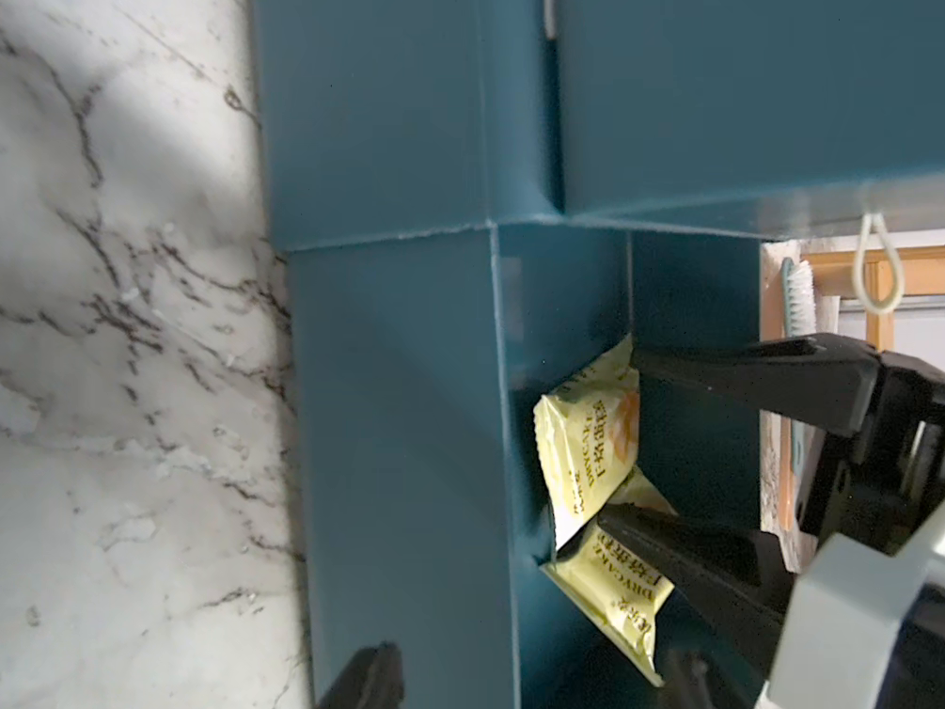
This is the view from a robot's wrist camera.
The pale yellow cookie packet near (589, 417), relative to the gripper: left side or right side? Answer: Right, that's it.
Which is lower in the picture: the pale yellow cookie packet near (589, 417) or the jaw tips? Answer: In the picture, the jaw tips appear lower than the pale yellow cookie packet near (589, 417).
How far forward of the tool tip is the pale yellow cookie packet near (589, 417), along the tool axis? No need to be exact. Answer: Around 11 centimeters forward.
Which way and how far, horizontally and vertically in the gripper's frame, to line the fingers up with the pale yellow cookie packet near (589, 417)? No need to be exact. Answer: Go 2 centimeters right and 4 centimeters down.
